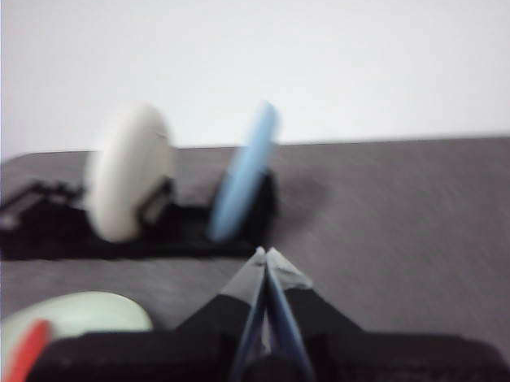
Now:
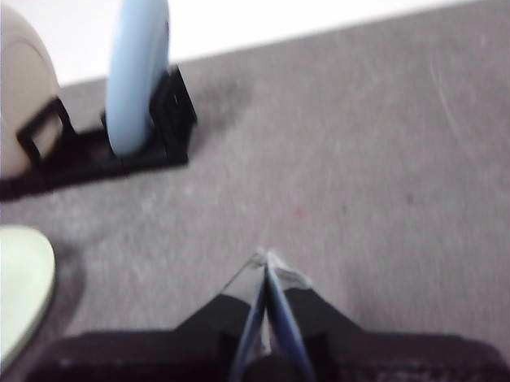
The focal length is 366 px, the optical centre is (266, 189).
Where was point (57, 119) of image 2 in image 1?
[162, 194]
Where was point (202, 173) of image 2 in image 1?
hidden
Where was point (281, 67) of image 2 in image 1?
[358, 169]
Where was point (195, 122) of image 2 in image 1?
[275, 215]
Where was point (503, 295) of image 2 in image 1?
out of view
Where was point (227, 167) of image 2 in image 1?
[300, 269]
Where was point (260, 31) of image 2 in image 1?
[342, 129]
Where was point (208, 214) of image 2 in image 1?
hidden
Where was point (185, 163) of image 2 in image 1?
hidden
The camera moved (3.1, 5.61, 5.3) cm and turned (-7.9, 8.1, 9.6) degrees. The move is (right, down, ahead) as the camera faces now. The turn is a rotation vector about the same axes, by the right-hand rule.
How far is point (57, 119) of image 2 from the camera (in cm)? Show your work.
Same point in image 1: (162, 194)
Lens distortion: small
Corrected for the turn = (162, 194) rotated by (7.9, -8.1, -9.6) degrees = (101, 165)
Parallax in y = 165 - 119 = 46 px
Pixels from centre = 165 - 189 = -24 px
Depth = (focal length * move down - pixels from centre * move ahead) / parallax = (366 * 5.61 - (-24) * 5.3) / 46 = (2053.26 - (-127.2)) / 46 = 2180.46 / 46 = 47.4 cm
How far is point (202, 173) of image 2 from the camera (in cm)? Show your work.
Same point in image 1: hidden, so can't triangulate
Depth ≈ 39.8 cm
